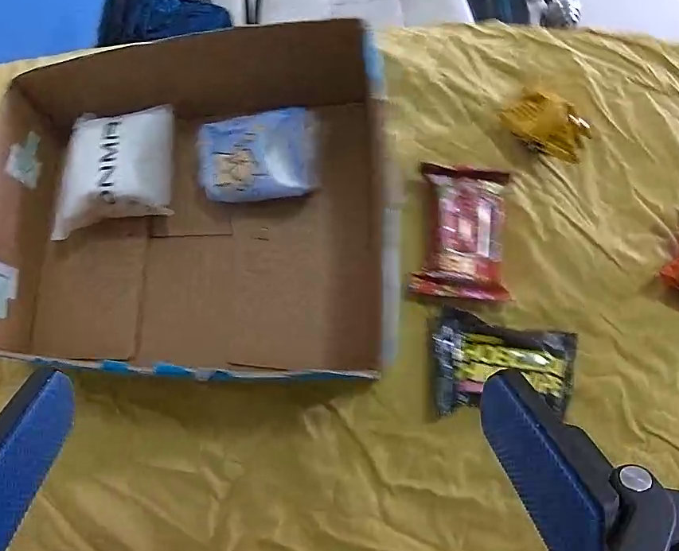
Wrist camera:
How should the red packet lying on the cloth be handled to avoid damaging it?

It should be grasped gently so that its wrapper is not torn and its contents are not crushed.

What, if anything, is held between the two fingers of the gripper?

Nothing

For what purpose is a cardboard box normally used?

Storing or transporting items

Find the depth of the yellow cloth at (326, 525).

34.8 centimetres

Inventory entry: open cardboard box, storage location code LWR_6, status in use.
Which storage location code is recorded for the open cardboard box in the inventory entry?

The recorded storage location code is LWR_6.

